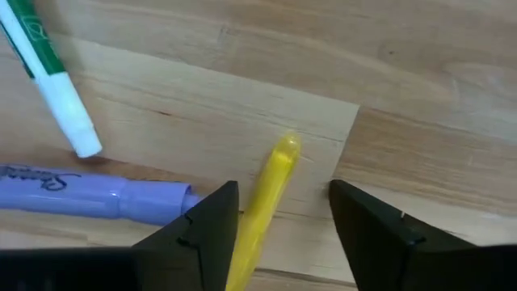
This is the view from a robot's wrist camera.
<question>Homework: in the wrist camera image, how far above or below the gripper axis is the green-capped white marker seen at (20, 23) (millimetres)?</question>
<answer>62 up</answer>
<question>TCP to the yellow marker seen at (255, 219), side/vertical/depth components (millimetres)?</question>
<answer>13 to the left, 9 down and 8 back</answer>
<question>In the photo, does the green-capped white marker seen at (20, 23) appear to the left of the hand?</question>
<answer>Yes.</answer>
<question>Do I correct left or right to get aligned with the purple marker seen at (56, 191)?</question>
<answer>left</answer>
